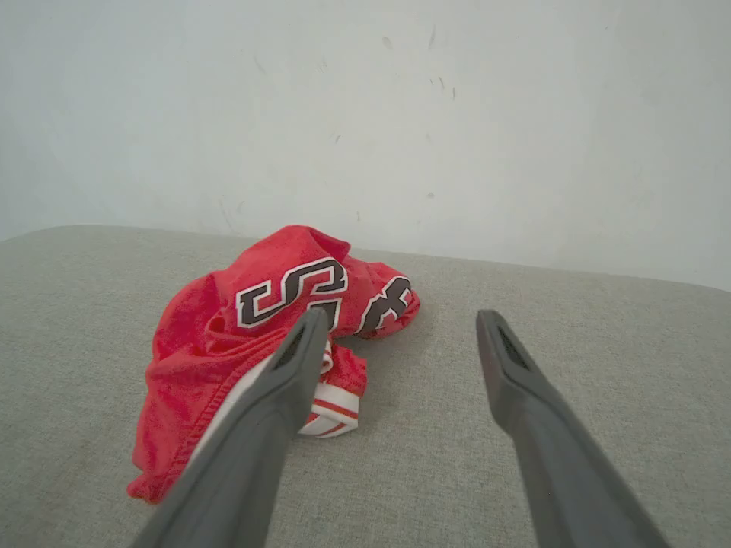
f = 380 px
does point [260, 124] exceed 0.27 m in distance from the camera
yes
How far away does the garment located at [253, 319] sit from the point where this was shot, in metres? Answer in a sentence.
The camera is 0.214 m from the garment located at [253, 319].
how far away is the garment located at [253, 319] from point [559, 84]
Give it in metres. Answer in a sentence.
It's about 0.510 m.
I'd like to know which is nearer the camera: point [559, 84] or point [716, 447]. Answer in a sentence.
The closer one is point [716, 447].
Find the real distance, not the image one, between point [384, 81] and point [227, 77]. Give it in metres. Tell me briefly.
About 0.257 m.
